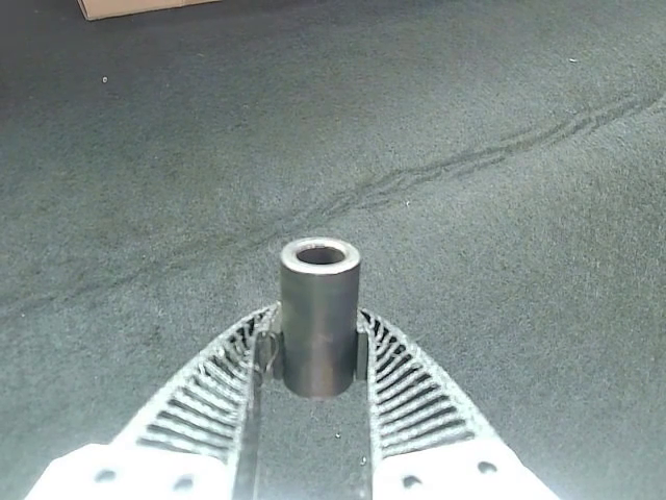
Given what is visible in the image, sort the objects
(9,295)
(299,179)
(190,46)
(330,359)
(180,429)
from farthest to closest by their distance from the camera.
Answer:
(190,46)
(299,179)
(9,295)
(330,359)
(180,429)

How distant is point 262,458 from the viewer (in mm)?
169

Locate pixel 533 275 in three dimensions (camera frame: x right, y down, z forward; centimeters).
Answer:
(8.7, 1.2, 21.9)

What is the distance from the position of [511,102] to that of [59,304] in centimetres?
26.1

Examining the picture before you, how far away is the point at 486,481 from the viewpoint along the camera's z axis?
0.246 ft

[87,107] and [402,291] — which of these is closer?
[402,291]

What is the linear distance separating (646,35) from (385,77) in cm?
20.3

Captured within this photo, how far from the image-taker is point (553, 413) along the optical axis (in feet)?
0.610

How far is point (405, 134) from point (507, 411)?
0.502 feet

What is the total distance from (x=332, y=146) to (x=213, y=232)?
81mm

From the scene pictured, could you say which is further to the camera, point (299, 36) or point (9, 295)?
point (299, 36)

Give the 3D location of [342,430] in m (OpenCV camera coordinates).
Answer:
(-0.001, 0.068, 0.176)

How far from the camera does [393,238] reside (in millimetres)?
225

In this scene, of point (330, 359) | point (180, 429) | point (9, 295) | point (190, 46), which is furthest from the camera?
point (190, 46)

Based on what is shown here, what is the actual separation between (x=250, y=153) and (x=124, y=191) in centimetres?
6.4

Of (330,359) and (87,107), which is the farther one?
(87,107)

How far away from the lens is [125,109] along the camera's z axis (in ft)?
0.846

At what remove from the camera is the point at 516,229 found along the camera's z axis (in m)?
0.233

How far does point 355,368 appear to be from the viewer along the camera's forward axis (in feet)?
0.424

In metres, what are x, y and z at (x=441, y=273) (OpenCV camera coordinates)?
(0.044, 0.011, 0.216)

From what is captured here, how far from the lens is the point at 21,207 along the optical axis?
21.9cm

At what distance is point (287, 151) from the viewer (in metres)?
0.250

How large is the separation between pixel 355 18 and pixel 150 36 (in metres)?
0.133
